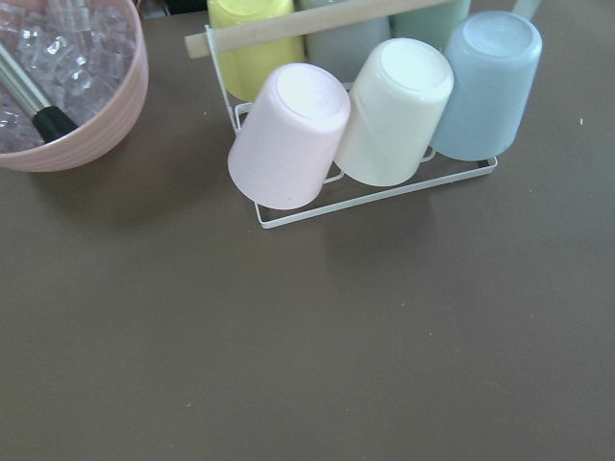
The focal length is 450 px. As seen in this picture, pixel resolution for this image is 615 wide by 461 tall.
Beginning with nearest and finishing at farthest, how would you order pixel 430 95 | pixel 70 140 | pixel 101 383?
pixel 430 95
pixel 70 140
pixel 101 383

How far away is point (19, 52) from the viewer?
420 mm

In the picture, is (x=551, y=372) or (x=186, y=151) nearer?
(x=551, y=372)

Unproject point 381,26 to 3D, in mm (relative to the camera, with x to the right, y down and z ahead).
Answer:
(53, -150, 325)

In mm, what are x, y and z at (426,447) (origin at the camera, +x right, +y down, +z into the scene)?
(93, 169, 353)

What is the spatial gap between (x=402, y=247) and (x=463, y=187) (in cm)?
8.5

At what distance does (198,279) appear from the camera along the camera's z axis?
0.403 metres

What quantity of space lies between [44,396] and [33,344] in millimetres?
46

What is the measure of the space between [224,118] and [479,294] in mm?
297

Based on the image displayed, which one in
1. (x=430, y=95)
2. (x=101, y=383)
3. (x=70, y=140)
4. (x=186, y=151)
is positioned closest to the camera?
(x=430, y=95)

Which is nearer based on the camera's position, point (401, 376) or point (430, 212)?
point (401, 376)

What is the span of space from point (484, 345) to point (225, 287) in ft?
0.750

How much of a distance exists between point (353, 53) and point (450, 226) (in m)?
0.176

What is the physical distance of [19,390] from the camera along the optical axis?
14.82 inches

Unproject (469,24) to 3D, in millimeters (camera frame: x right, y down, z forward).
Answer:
(103, -134, 285)

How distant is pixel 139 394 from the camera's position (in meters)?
0.373

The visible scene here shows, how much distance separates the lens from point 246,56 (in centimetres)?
33.3

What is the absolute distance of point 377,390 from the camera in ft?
1.207

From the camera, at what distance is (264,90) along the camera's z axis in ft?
0.902

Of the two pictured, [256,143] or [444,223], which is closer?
[256,143]

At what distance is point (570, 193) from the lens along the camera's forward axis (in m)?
0.417

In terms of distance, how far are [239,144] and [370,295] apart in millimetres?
176

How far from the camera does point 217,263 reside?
40.7 cm
